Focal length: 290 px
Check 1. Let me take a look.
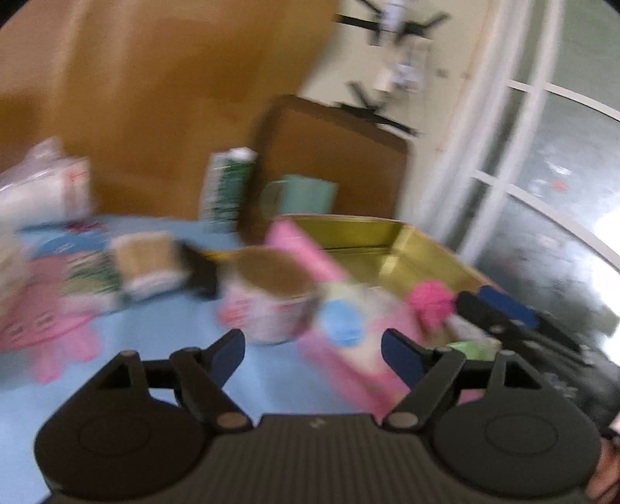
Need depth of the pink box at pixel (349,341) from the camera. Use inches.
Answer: Around 10.1 inches
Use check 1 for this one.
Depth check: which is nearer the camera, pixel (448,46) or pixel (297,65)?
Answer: Pixel (297,65)
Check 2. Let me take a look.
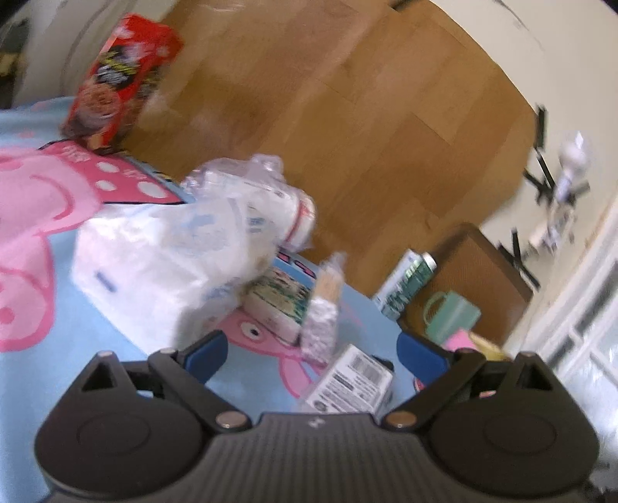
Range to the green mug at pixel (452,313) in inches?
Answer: Around 19.8 inches
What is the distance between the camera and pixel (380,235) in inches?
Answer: Around 20.4 inches
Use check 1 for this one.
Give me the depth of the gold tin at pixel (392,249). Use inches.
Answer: Around 21.6 inches
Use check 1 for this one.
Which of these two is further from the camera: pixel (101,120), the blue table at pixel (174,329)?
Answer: Pixel (101,120)
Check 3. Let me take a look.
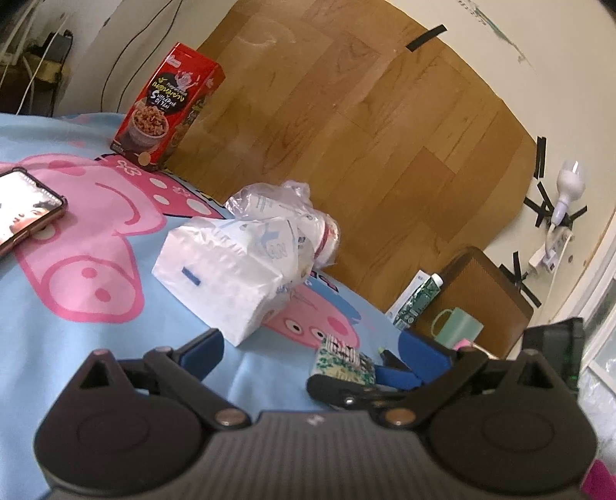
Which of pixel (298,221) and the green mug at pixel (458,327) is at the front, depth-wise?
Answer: Pixel (298,221)
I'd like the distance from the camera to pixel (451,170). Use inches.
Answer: Around 20.0 inches
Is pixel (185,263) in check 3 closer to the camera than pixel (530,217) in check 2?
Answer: Yes
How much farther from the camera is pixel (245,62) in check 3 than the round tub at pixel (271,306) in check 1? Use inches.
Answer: 8.7 inches
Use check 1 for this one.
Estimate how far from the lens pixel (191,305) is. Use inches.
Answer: Around 10.0 inches
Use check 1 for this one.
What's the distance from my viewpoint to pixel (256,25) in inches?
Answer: Around 12.6 inches
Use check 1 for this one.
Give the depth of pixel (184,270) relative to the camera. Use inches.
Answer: Around 10.3 inches
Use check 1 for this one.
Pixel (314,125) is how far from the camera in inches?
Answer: Around 18.0 inches
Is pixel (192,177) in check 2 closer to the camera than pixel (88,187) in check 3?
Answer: No
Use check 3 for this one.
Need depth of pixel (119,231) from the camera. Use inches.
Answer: Around 7.7 inches
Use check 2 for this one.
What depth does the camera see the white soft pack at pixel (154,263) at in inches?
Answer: Around 4.6 inches
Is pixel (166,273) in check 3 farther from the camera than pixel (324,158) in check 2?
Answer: No
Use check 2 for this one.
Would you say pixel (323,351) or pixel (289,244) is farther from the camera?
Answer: Pixel (289,244)
